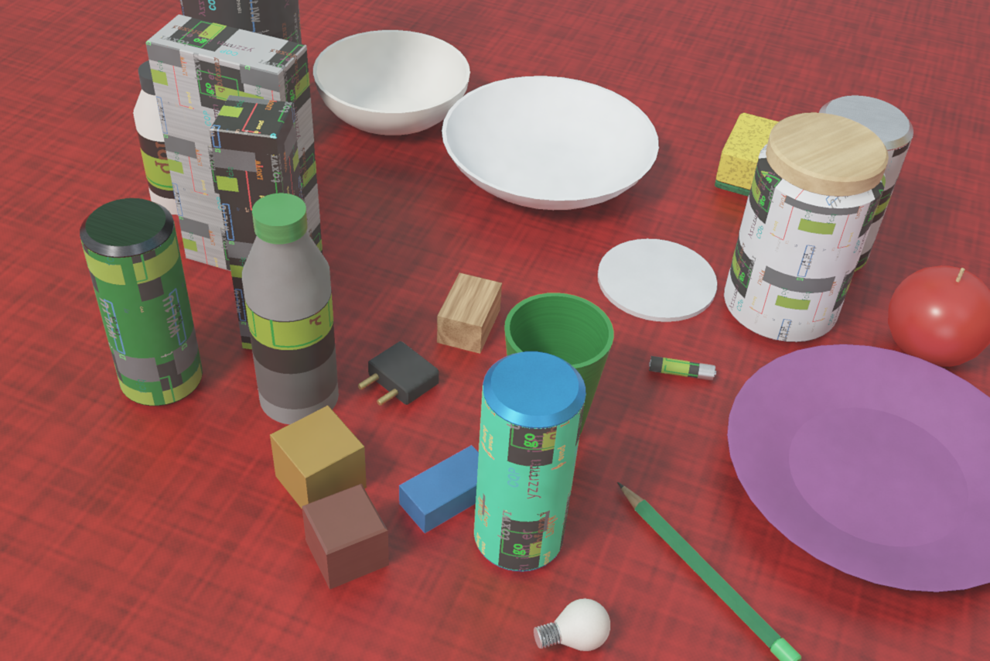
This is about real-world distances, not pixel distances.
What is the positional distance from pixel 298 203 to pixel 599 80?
0.478m

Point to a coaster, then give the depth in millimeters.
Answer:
[657,280], 833 millimeters

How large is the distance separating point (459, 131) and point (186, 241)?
0.244 metres

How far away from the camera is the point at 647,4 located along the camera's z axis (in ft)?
3.765

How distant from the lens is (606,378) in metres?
0.764

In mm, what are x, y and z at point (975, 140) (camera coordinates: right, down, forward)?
(427, -169, 996)

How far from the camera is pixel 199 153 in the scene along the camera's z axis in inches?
29.72

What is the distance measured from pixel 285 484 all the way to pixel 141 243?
166 millimetres

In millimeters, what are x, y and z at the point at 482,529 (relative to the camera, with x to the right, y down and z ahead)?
(-7, 113, 638)

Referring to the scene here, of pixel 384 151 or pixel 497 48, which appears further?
pixel 497 48

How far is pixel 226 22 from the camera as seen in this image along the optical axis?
82.0 centimetres

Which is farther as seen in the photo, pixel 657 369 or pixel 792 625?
pixel 657 369

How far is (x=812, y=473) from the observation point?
707mm

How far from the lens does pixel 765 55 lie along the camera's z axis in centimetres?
108.5

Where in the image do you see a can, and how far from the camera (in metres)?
(527, 458), 0.574 metres

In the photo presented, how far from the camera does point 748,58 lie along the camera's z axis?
3.541 feet

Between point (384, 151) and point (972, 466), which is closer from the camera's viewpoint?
point (972, 466)

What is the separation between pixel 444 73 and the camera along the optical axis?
992mm

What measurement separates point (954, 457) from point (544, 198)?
0.338m
